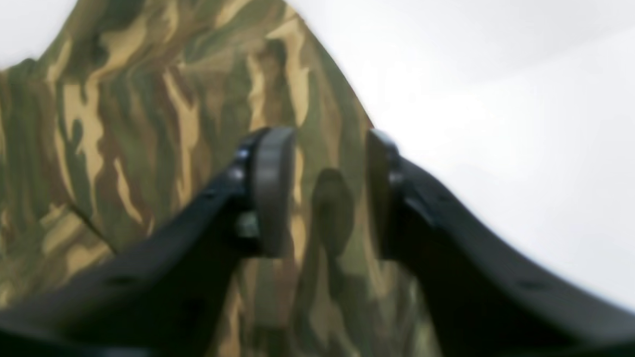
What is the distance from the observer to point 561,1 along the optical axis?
0.478ft

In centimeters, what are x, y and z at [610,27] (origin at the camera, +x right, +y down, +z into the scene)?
(14.4, -7.4, 13.9)

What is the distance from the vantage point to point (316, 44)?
0.542 ft

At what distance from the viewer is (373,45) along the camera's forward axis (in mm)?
166

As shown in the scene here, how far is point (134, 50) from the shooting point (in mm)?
192

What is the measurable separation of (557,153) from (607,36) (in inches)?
2.49

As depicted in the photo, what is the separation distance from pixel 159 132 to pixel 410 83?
0.146 m

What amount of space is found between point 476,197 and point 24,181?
271 mm

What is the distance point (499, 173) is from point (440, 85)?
0.055 m

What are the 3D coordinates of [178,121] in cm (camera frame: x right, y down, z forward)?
(-8.0, -3.3, 17.4)

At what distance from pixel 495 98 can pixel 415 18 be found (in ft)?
0.202

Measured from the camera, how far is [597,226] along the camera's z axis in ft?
0.437

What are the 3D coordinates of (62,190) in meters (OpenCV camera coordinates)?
(-0.158, 0.008, 0.188)

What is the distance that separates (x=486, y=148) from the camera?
14.8 cm

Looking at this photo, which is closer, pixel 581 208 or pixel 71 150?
pixel 581 208

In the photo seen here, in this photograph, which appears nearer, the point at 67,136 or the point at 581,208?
the point at 581,208

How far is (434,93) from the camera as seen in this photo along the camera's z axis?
15.7 cm

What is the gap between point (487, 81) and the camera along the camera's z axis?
151 millimetres

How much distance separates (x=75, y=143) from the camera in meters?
0.186

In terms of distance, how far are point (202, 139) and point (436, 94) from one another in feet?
0.430
